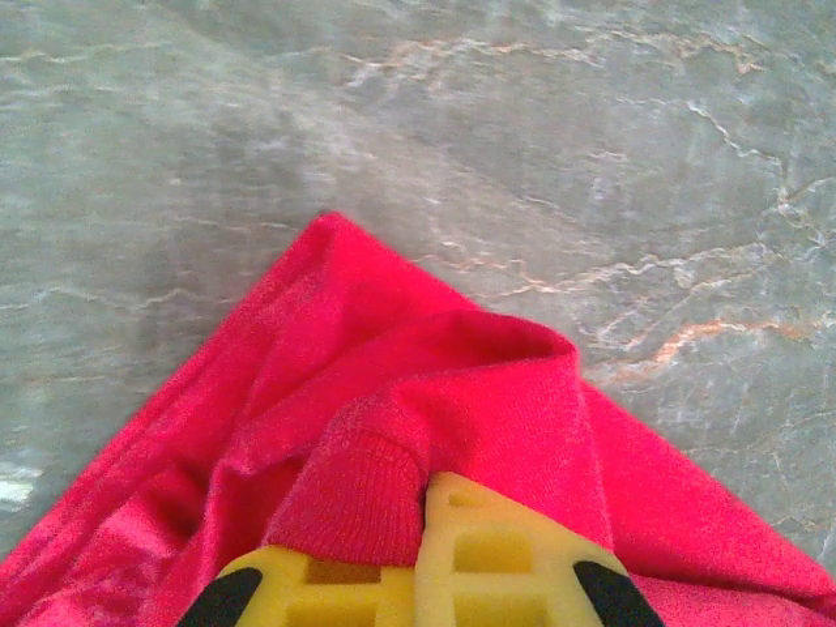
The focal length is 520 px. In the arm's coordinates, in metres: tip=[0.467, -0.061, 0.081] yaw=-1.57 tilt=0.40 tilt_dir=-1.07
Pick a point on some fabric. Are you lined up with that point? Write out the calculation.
Fabric: pixel (355, 379)
Where the gripper would land: (355, 397)
Gap right in the picture ≈ 0.000 m
Gap up in the picture ≈ 0.005 m
Picture right, in the arm's axes = (cos(yaw), sin(yaw)) = (cos(-1.57), sin(-1.57)) = (0.001, -1.000)
Picture up, in the arm's axes = (-sin(yaw), cos(yaw)) = (1.000, 0.001)
Move = gap right · picture right + gap up · picture up = 0.000 · (0.001, -1.000) + 0.005 · (1.000, 0.001) = (0.005, 0.000) m
Goal = tip + move = (0.467, -0.061) + (0.005, 0.000) = (0.472, -0.061) m
Length of the move = √(0.005² + 0.000²) = 0.005 m
Lined up (within 0.02 m)? 0.005 < 0.02, so yes
